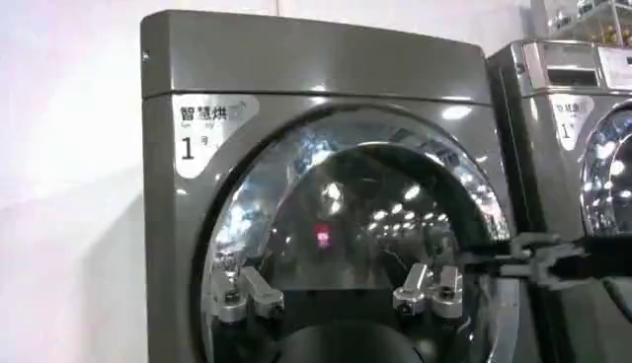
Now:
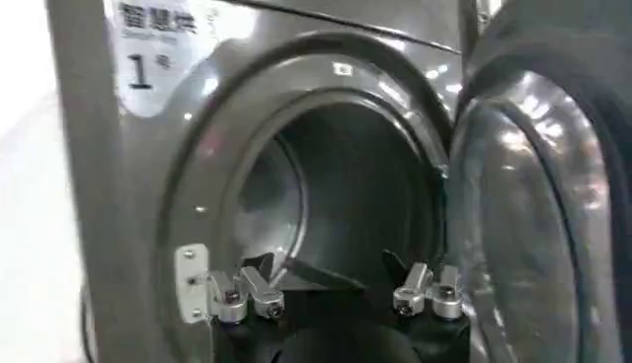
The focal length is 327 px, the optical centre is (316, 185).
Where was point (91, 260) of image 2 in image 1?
[151, 280]
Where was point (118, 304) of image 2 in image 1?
[165, 313]
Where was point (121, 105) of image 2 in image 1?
[176, 171]
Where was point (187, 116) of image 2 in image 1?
[218, 175]
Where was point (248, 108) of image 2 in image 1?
[266, 168]
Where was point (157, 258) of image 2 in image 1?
[193, 281]
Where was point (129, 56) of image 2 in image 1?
[183, 139]
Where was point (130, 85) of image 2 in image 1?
[181, 157]
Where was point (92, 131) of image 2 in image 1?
[158, 189]
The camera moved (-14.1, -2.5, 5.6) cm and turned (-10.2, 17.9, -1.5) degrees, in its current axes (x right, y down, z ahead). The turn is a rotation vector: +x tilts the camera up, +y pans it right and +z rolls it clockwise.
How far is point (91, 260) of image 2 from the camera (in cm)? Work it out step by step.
Match in image 1: (151, 280)
Lens distortion: small
Corrected for the turn = (151, 280) rotated by (10.2, -17.9, 1.5) degrees = (1, 228)
Parallax in x = 1 − 91 = -90 px
Pixels from centre = 1 − 316 = -315 px
Depth = (focal length × move right − pixels from centre × move ahead) / parallax = (327 × (-14.1) − (-315) × 5.6) / (-90) = (-4610.7 − (-1764)) / (-90) = -2846.7 / (-90) = 31.6 cm
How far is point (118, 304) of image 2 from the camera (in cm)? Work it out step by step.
Match in image 1: (165, 313)
Lens distortion: small
Corrected for the turn = (165, 313) rotated by (10.2, -17.9, 1.5) degrees = (26, 264)
Parallax in x = 26 − 118 = -92 px
Pixels from centre = 26 − 316 = -290 px
Depth = (focal length × move right − pixels from centre × move ahead) / parallax = (327 × (-14.1) − (-290) × 5.6) / (-92) = (-4610.7 − (-1624)) / (-92) = -2986.7 / (-92) = 32.5 cm
